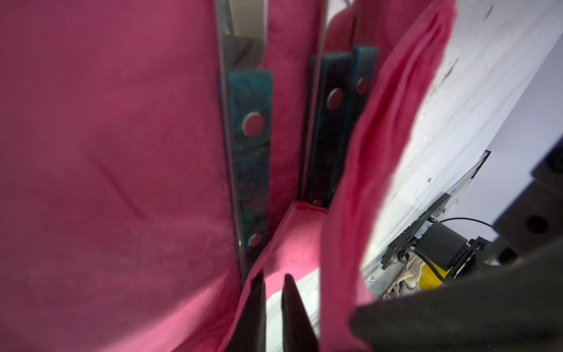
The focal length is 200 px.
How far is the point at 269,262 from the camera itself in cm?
9.3

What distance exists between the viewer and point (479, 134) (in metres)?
0.31

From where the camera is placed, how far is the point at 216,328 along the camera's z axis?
0.362 ft

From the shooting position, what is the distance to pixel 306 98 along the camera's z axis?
0.225ft

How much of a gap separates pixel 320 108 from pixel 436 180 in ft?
1.00

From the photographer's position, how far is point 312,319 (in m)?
0.23

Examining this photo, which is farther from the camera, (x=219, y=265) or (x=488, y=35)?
(x=488, y=35)

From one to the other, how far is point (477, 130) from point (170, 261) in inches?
15.58

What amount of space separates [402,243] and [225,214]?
357 millimetres

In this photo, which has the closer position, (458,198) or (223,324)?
(223,324)

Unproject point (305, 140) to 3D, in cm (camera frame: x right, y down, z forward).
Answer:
(1.1, -1.2, 7.6)

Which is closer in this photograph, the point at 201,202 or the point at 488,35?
the point at 201,202

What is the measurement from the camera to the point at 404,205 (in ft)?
0.81

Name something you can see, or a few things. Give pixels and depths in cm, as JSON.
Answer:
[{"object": "paper napkin", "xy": [106, 152], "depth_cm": 4.4}, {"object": "utensils", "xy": [253, 146], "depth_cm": 5.6}]

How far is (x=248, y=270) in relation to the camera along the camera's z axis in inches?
3.52

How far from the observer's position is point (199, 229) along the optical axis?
71 millimetres

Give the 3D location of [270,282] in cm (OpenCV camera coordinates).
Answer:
(-0.3, 5.3, 10.4)

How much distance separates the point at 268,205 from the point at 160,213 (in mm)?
35
